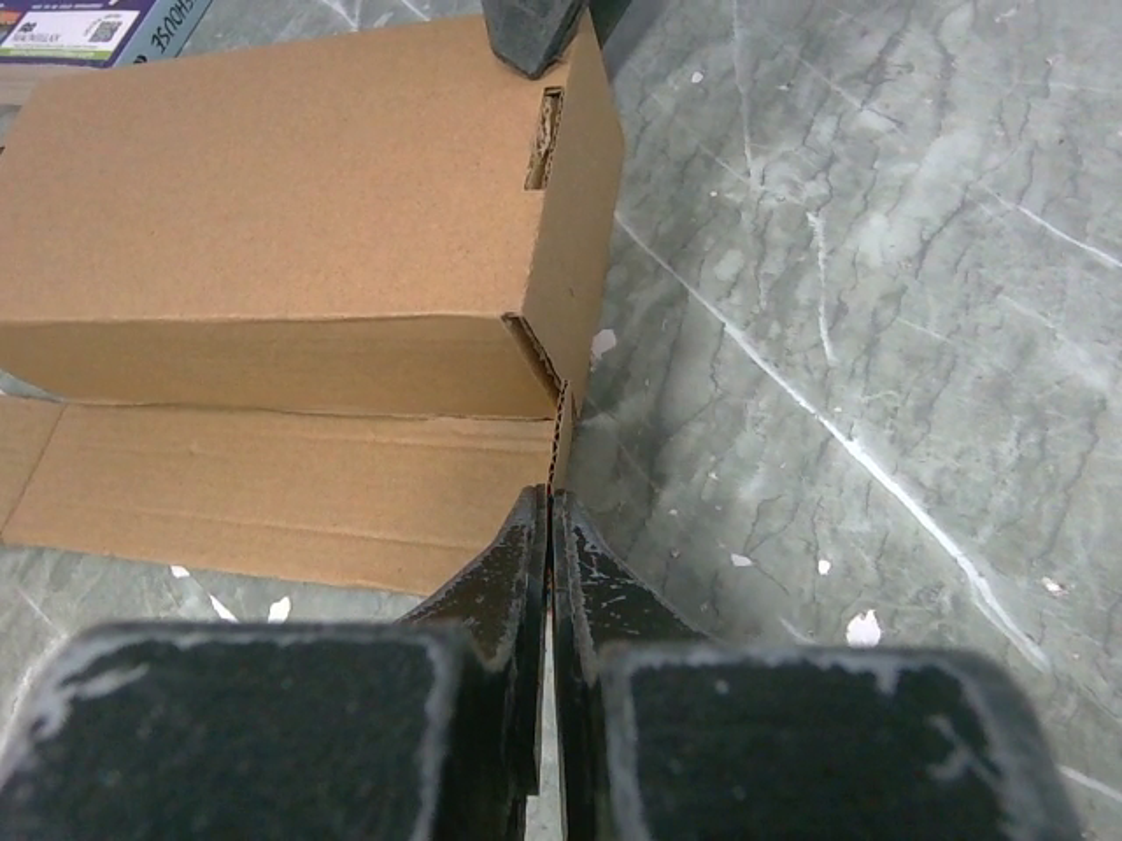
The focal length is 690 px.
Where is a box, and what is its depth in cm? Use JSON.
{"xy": [302, 293], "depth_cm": 15.0}
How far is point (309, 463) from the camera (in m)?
0.189
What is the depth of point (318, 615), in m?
0.176
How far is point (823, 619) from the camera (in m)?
0.145
